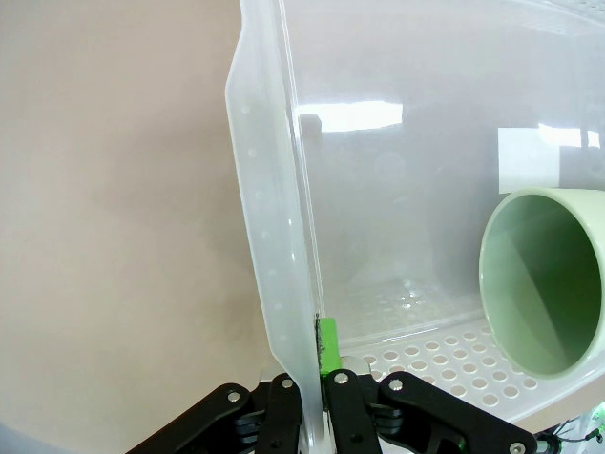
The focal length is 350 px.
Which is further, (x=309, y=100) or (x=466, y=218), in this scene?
(x=466, y=218)

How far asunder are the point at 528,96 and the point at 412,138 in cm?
8.7

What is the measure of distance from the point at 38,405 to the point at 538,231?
1.429 feet

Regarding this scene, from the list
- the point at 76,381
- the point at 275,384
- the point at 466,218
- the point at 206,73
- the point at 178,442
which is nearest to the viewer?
the point at 178,442

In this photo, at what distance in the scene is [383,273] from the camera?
0.646 feet

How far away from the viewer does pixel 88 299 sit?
7.79 inches

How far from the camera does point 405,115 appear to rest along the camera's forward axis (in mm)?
172

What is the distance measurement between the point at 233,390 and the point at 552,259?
21.0 centimetres

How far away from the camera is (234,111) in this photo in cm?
8.0

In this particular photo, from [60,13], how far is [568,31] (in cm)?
33.6

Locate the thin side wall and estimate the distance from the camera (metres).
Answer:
[273,236], 0.093 metres

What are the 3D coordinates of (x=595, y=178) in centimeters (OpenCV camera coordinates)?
(21.7, -3.7, 18.7)

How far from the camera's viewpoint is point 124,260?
190 millimetres

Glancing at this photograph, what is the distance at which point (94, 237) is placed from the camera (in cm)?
18.6

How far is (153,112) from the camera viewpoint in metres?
0.17

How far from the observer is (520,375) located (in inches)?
6.03

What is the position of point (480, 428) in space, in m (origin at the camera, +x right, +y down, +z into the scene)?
(0.045, 0.051, 0.069)

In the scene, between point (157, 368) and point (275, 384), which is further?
point (157, 368)
